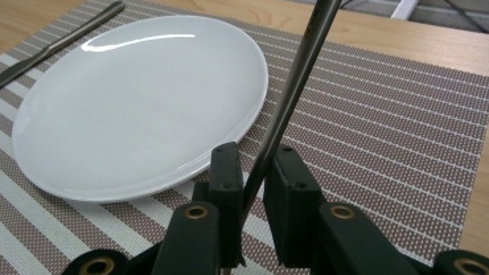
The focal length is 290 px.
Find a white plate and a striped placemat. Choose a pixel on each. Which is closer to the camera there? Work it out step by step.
White plate: at (152, 94), depth ≈ 24.0 cm
Striped placemat: at (387, 127), depth ≈ 18.9 cm
Comparison: 18.9 < 24.0
Closer: striped placemat
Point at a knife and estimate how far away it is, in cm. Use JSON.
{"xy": [8, 74], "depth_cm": 29.3}
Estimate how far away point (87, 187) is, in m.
0.18
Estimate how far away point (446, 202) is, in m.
0.15
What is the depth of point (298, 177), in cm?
7.9
